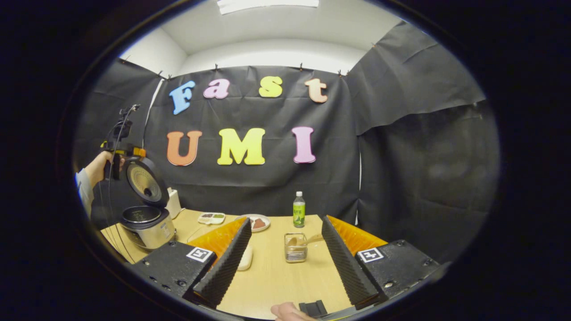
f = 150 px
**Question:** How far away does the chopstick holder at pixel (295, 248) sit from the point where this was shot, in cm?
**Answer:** Looking through the camera, the chopstick holder at pixel (295, 248) is about 39.4cm away.

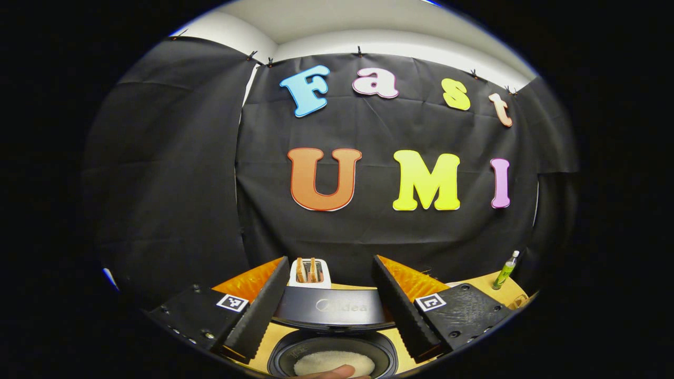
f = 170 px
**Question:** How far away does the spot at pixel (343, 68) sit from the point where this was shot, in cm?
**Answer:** Looking through the camera, the spot at pixel (343, 68) is about 66.4cm away.

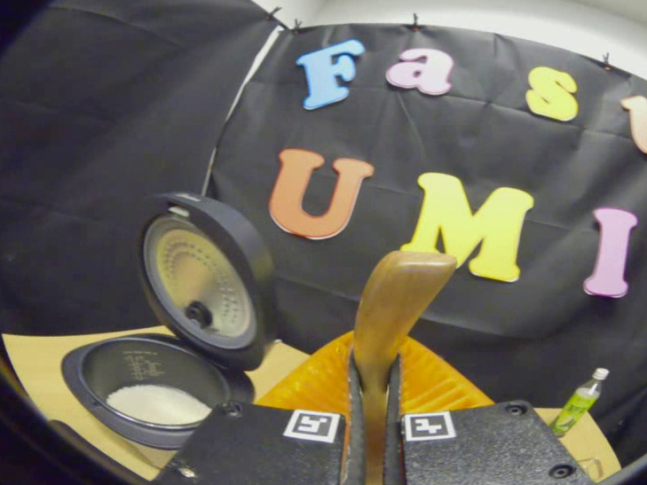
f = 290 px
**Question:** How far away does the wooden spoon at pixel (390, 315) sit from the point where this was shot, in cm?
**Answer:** Looking through the camera, the wooden spoon at pixel (390, 315) is about 9.1cm away.

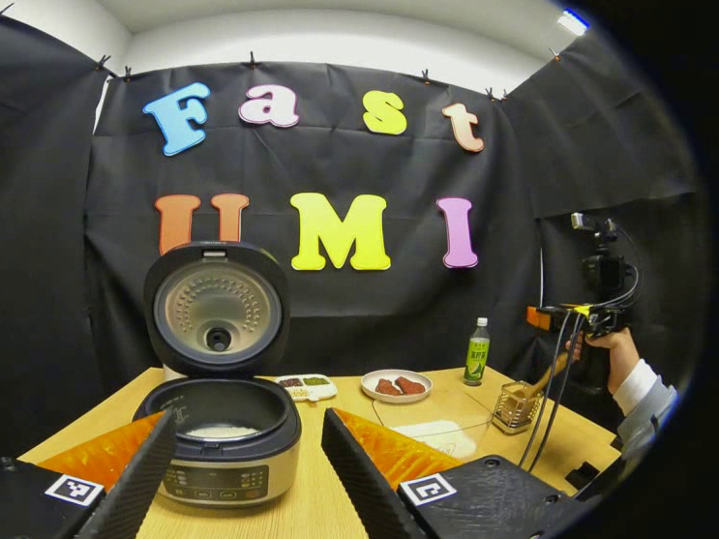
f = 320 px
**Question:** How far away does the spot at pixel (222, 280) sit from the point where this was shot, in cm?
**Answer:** Looking through the camera, the spot at pixel (222, 280) is about 39.9cm away.

